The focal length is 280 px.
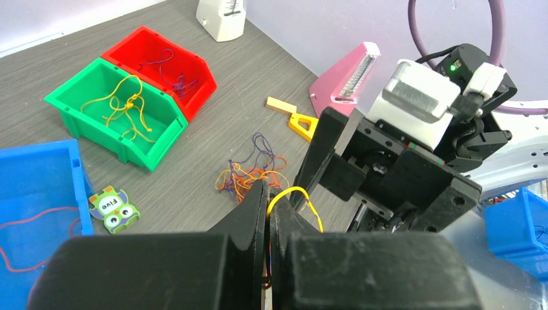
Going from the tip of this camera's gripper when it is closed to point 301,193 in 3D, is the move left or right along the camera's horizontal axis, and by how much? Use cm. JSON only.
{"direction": "right", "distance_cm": 2.7}

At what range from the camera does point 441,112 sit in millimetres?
180

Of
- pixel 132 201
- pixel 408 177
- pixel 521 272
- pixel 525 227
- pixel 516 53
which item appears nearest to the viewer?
pixel 408 177

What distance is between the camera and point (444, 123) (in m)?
0.204

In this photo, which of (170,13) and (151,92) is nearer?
(151,92)

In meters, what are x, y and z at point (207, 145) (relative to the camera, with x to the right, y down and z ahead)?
(-0.135, -0.021, 0.562)

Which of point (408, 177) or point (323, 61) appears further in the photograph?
point (323, 61)

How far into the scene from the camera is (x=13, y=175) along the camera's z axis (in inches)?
14.19

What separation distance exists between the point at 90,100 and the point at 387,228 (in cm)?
64.2

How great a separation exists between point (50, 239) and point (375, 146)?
453mm

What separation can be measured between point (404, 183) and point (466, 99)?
0.275 ft

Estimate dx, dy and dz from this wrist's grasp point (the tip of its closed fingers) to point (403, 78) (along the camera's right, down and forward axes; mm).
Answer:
(89, -69, 34)

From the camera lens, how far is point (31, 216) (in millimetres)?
399

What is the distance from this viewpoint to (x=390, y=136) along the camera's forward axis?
229mm

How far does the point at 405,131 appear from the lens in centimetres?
22.1

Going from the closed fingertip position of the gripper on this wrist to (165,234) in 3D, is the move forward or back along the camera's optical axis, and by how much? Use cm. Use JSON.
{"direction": "back", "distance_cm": 11.5}

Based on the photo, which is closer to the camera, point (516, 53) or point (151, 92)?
point (151, 92)

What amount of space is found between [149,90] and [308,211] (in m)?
0.376

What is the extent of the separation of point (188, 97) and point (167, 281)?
0.599 m

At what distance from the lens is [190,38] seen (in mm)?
689

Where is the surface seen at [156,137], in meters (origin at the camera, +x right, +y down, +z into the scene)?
(-0.223, -0.034, 0.528)

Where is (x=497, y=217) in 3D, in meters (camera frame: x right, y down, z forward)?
(0.582, 0.160, 0.720)

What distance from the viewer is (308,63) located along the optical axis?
794 millimetres

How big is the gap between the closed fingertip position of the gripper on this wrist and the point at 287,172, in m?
0.452

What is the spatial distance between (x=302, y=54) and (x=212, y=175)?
469 millimetres

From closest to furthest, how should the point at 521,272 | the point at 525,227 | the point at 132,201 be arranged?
the point at 132,201 < the point at 525,227 < the point at 521,272

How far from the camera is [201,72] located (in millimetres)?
580
